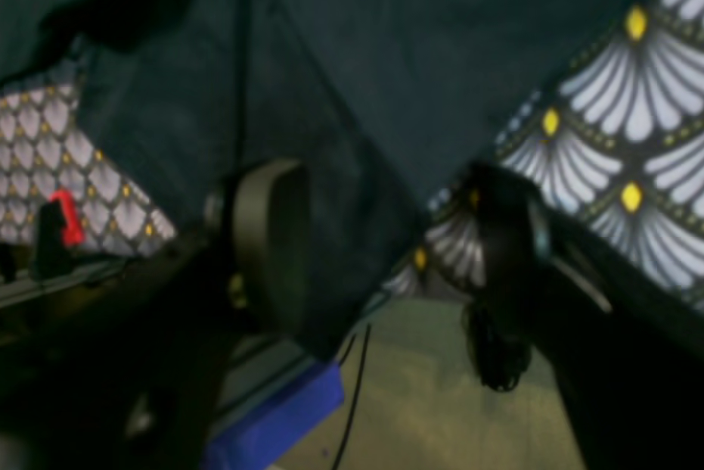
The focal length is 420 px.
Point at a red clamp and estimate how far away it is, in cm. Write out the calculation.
Pixel: (73, 235)
Edge pixels: (59, 190), (75, 245)
Size in pixels = √((75 − 59)² + (245 − 190)²) = 57 px
True size ≈ 3.5 cm
Distance = focal length × true size / size in pixels = 420 × 3.5 / 57 = 25.8 cm
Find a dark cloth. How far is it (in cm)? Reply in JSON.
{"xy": [409, 35], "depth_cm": 11.7}
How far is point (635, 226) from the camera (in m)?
0.100
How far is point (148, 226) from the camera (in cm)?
20.3
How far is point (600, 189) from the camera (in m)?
0.102
